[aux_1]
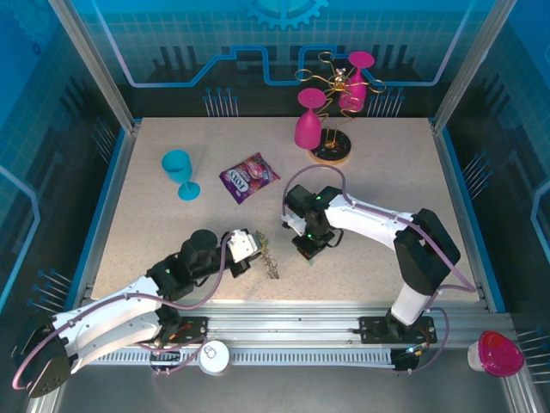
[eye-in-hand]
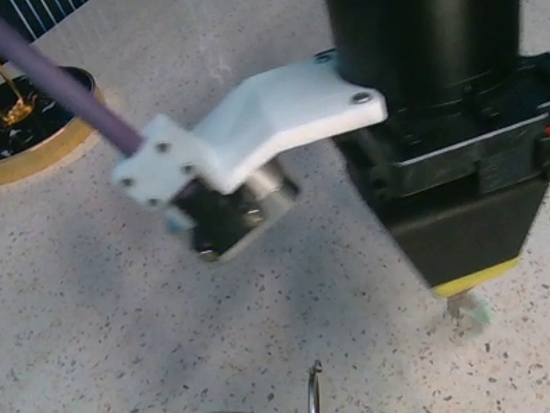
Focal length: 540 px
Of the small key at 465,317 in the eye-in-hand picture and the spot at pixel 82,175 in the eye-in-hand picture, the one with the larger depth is the spot at pixel 82,175 in the eye-in-hand picture.
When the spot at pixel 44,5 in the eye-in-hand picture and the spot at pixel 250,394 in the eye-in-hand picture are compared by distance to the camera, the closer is the spot at pixel 250,394 in the eye-in-hand picture.
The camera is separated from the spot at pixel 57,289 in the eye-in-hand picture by 36 cm.
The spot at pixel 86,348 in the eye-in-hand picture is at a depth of 32 cm.
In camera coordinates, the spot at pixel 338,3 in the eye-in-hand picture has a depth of 15 cm.
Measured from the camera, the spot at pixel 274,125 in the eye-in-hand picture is 16 cm away.
